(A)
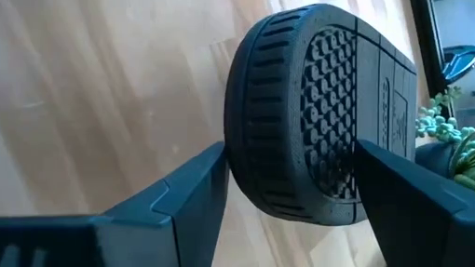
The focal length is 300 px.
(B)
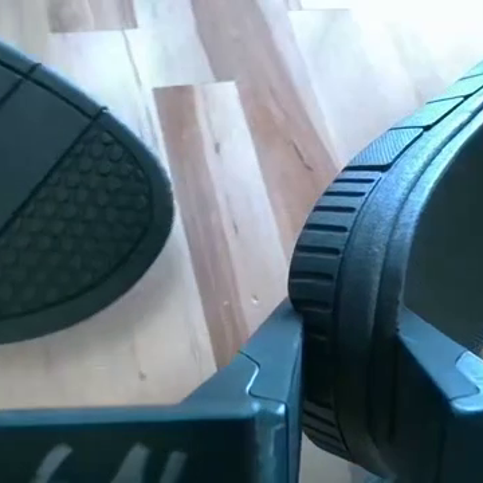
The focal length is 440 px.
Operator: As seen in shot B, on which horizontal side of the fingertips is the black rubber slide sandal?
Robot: Left
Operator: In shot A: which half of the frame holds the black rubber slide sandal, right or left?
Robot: Right
